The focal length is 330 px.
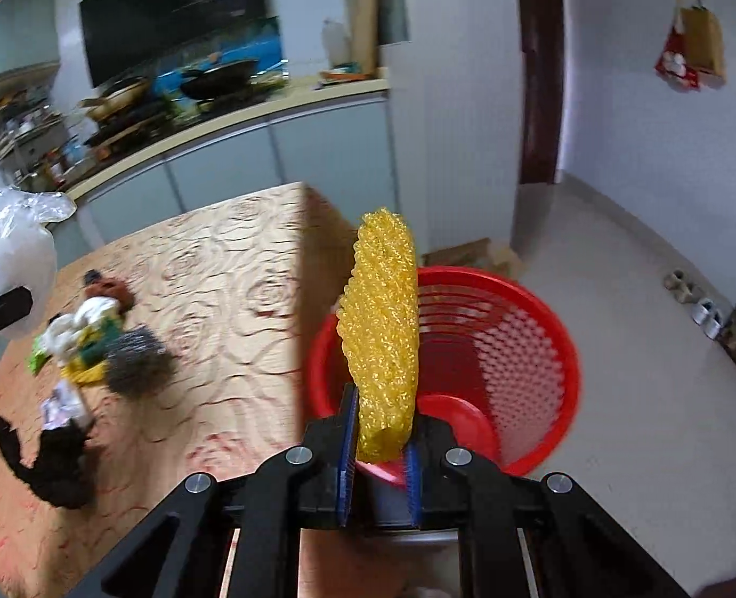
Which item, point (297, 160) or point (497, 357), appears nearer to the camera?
point (497, 357)

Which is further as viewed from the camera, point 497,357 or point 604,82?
point 604,82

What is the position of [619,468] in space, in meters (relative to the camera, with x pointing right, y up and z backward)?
(0.721, -0.480, -0.640)

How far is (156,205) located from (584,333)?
5.213 feet

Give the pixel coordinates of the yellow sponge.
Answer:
(382, 337)

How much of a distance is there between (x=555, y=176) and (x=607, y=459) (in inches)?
76.24

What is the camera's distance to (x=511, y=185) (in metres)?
0.93

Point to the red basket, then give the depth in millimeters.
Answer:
(515, 337), 290 millimeters

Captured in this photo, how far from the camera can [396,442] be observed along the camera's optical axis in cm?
8.6

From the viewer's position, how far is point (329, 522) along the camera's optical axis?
6.0 cm

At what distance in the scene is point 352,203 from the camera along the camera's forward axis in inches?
44.96

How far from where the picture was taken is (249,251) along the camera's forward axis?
1.215ft

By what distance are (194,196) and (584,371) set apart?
4.682 ft

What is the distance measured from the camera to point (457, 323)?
13.04 inches

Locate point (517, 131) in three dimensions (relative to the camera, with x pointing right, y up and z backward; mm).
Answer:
(435, 499, -805)

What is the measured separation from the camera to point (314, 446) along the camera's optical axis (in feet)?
0.26

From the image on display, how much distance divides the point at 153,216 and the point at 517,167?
3.982ft

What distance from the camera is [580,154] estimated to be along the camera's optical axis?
1.68m

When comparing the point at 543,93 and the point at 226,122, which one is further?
the point at 543,93
